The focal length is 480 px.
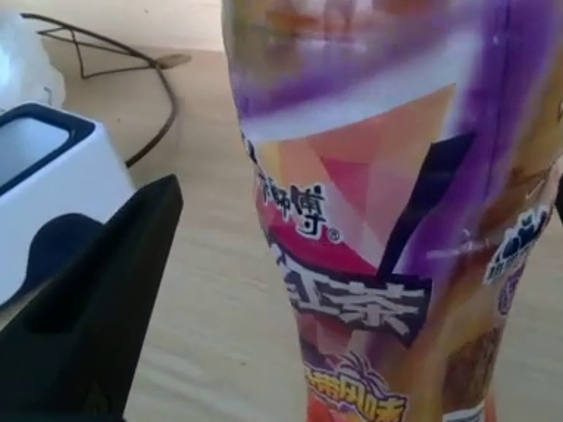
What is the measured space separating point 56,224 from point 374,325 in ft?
0.783

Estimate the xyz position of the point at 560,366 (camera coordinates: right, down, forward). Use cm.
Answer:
(12.3, 6.9, 19.9)

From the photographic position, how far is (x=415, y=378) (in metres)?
0.102

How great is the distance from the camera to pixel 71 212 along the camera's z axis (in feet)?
0.942

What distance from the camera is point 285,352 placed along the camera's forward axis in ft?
0.745

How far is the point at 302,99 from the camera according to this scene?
0.068 meters

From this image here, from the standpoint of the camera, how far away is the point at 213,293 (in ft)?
0.870

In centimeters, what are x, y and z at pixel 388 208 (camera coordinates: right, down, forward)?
(1.6, 0.0, 7.2)

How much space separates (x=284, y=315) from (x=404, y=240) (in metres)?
0.178

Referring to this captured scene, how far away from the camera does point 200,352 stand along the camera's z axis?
0.235 meters

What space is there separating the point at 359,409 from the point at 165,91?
463 mm

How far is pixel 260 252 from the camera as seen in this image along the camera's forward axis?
0.288 meters

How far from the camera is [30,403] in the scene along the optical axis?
6.7 centimetres

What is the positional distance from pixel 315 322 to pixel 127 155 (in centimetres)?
34.7

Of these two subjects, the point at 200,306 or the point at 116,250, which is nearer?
the point at 116,250

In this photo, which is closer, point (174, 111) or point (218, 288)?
point (218, 288)

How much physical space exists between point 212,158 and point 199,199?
5.7 cm

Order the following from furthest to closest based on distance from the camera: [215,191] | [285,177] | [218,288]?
[215,191]
[218,288]
[285,177]

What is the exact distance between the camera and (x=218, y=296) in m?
0.263

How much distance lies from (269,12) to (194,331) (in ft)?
0.668

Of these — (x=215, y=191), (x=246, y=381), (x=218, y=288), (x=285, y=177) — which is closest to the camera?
(x=285, y=177)

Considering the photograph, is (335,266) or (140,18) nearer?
(335,266)

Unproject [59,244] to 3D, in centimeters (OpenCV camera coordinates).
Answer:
(-12.4, 1.9, 28.7)
